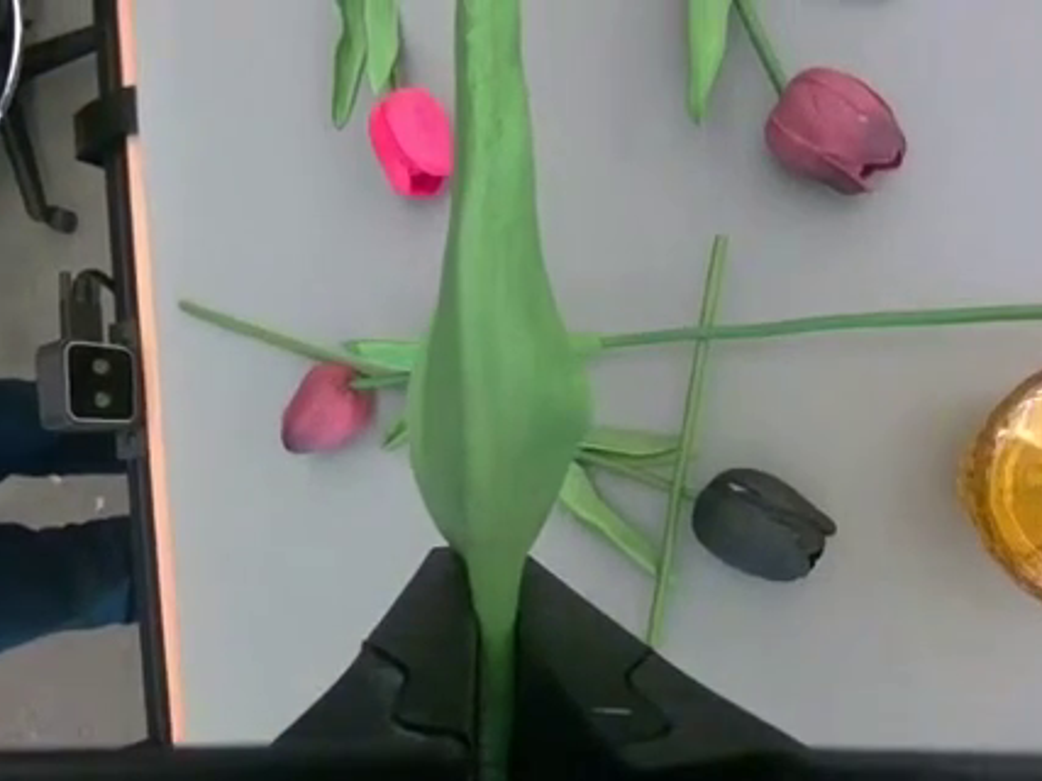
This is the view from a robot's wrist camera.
In this image, is the pink bloom located at <835, 135> narrower than 8 cm?
A: Yes
B: No
A: Yes
